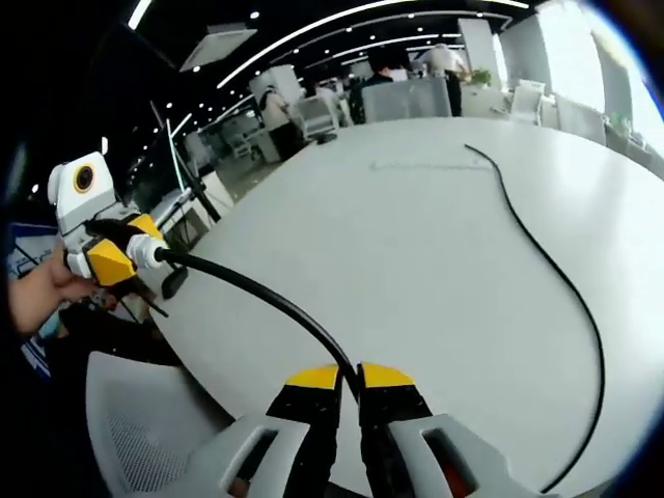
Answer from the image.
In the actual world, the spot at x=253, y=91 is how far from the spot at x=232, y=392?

569.1 cm

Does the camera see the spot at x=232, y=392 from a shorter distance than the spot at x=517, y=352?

nope

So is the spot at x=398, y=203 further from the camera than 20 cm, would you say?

yep

